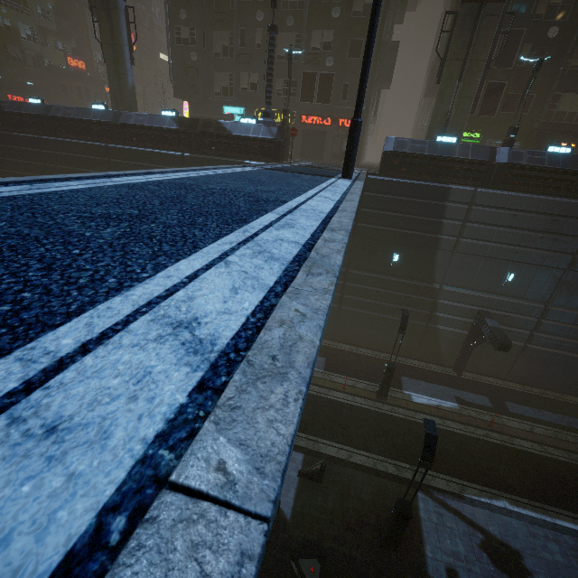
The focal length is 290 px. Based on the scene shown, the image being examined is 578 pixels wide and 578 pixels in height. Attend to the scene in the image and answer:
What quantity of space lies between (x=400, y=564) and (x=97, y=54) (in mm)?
74231

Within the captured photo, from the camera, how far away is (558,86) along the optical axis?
2145 cm

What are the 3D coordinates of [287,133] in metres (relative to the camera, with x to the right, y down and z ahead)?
(-0.09, -10.04, 18.62)

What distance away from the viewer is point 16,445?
0.79m

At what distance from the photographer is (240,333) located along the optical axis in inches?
55.7

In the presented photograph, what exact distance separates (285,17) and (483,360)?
30920mm

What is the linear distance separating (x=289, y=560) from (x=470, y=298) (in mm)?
16632

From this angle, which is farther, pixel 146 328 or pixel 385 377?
pixel 385 377

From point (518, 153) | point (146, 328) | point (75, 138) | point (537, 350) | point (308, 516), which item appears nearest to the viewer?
point (146, 328)

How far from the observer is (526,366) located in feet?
63.4

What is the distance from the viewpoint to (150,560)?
1.94ft

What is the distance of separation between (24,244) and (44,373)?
160 cm

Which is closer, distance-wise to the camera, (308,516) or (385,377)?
(308,516)

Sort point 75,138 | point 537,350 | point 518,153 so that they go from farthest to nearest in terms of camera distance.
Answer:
point 75,138 > point 537,350 > point 518,153

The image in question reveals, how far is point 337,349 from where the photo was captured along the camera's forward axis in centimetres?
2123

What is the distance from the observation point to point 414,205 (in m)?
16.9

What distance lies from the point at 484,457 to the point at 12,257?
19.2 meters

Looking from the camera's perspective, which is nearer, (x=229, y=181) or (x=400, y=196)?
(x=229, y=181)

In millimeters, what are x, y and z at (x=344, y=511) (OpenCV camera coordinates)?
(2245, 8997, 11680)

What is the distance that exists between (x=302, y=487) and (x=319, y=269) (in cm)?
1338

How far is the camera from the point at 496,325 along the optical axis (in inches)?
654

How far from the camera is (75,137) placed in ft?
69.1

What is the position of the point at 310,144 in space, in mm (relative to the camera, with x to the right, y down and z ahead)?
(2015, -13676, 27438)
